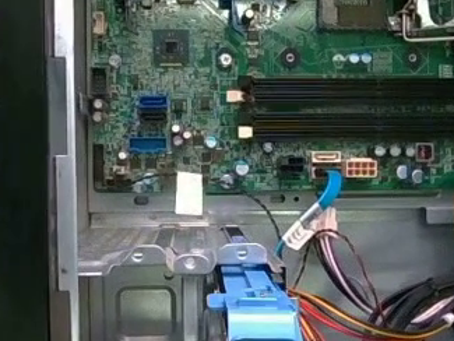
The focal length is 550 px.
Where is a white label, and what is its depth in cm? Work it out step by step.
Pixel: (189, 185)
Edge pixels: (188, 214), (190, 173)
Span in the image = √((190 - 188)² + (214 - 173)²) = 41 px
Physical span ≈ 2.2 cm
Depth = focal length × physical span / span in the image = 550 × 2.2 / 41 = 29.5 cm
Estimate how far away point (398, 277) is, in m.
0.35
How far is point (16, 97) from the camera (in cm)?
17.2
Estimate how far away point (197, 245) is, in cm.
21.4
